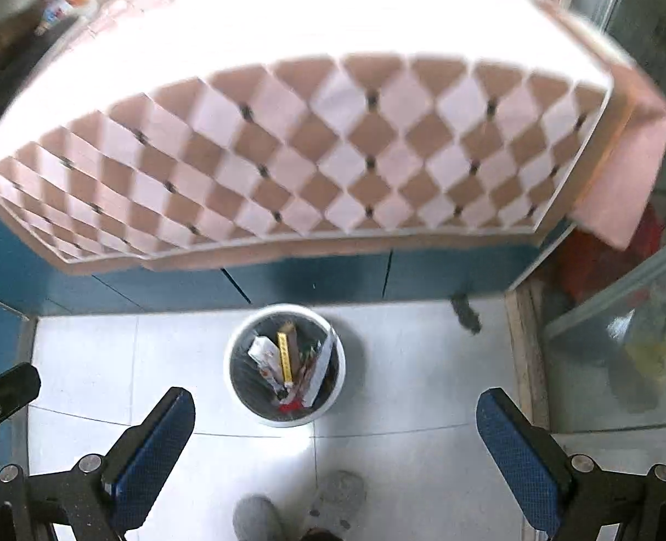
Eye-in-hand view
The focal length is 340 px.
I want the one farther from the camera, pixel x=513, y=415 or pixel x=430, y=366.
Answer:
Pixel x=430, y=366.
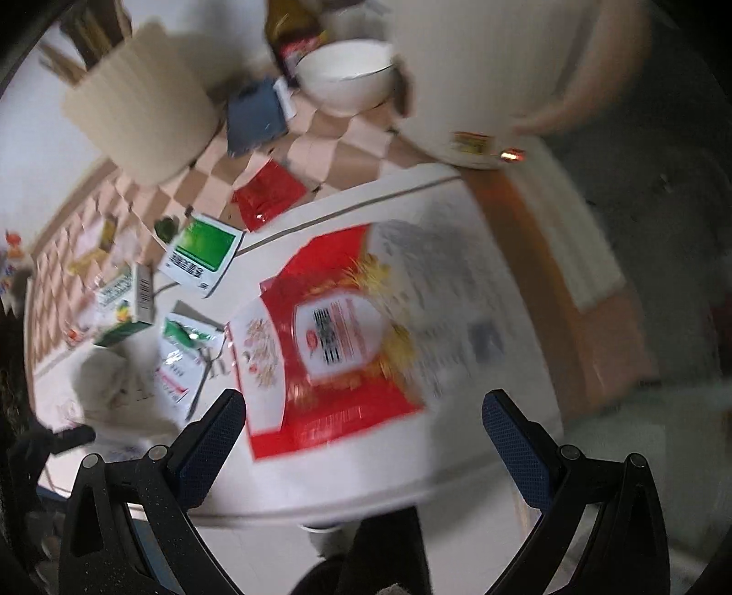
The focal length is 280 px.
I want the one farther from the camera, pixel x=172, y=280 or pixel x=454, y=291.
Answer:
Pixel x=172, y=280.
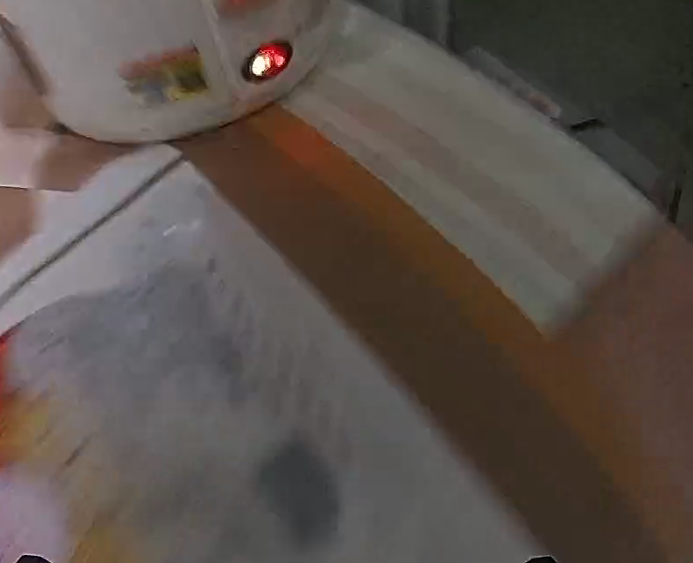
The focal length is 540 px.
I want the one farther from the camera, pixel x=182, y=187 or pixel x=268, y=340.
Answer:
Pixel x=182, y=187.
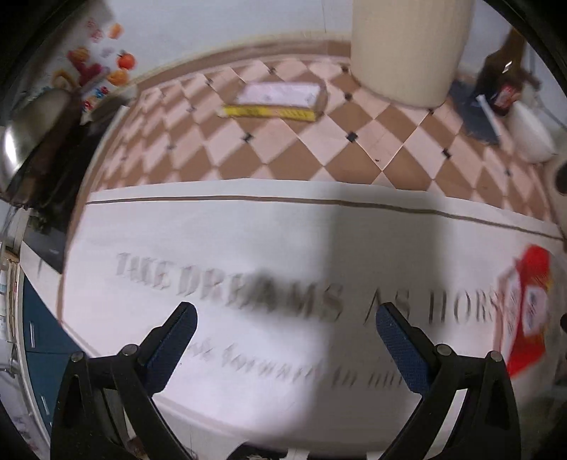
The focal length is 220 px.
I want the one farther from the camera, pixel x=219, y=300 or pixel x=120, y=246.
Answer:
Pixel x=120, y=246.
